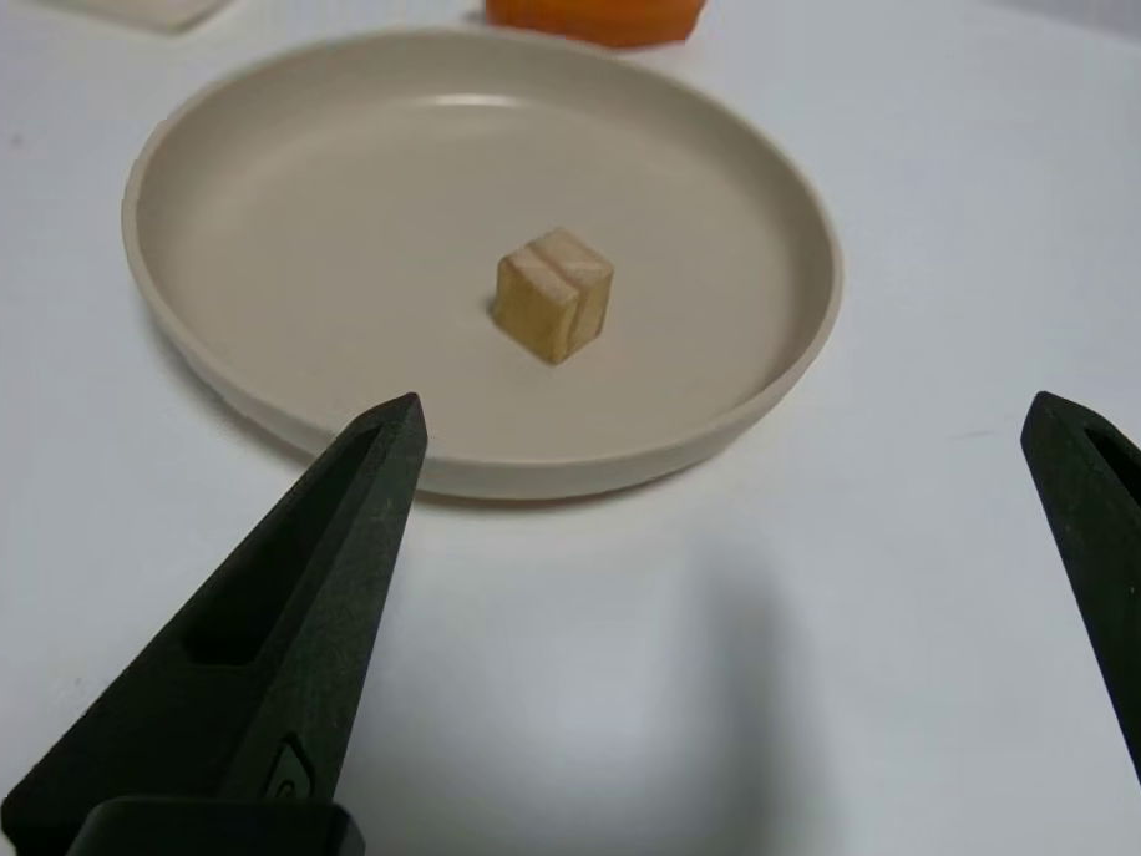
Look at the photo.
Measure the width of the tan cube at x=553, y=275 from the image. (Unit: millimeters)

approx. 37 millimeters

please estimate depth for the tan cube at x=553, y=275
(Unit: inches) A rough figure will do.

approx. 9 inches

